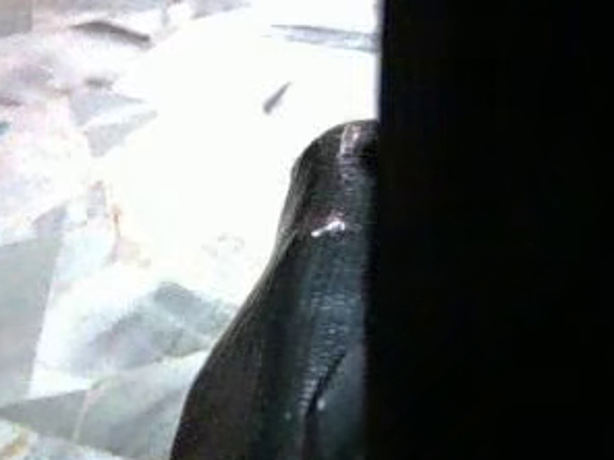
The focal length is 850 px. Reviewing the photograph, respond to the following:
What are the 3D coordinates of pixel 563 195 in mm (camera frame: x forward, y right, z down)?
(49, 15, -2)

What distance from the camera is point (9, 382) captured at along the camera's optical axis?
1.14 m

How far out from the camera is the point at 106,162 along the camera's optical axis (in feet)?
4.78

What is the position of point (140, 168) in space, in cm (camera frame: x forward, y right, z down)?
(143.0, -27.7, -10.5)

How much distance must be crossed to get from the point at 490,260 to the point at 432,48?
0.044 ft

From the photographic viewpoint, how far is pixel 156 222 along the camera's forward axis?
4.355 ft

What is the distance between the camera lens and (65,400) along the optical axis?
3.630ft

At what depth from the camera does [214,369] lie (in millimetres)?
80

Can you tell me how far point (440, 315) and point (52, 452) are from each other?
1.08 meters

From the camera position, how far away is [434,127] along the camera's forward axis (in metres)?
0.05

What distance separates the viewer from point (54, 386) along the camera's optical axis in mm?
1125

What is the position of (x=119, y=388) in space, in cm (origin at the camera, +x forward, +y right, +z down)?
(110.7, -23.4, 19.8)

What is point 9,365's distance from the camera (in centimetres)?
116.3

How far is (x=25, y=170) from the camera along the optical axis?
147.3 centimetres
